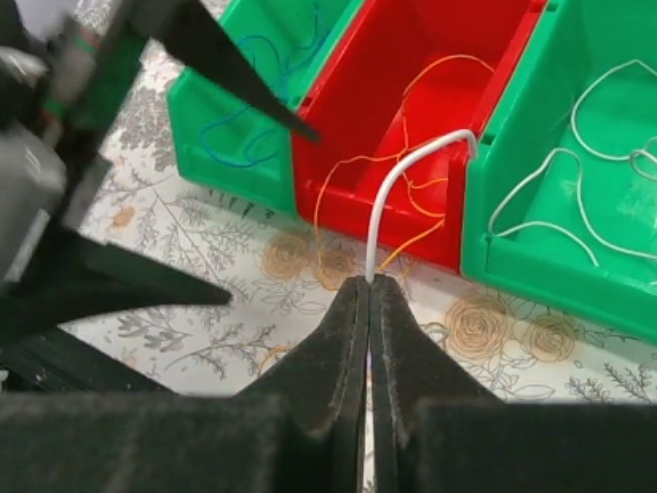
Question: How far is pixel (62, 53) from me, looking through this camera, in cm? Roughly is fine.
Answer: 20 cm from the camera.

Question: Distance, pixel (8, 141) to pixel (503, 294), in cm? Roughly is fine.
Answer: Roughly 26 cm.

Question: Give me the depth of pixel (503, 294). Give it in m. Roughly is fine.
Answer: Close to 0.35 m.

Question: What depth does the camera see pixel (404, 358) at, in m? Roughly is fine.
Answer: Close to 0.09 m.

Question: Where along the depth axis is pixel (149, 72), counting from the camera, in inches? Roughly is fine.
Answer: 24 in.

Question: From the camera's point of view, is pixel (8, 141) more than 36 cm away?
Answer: nope

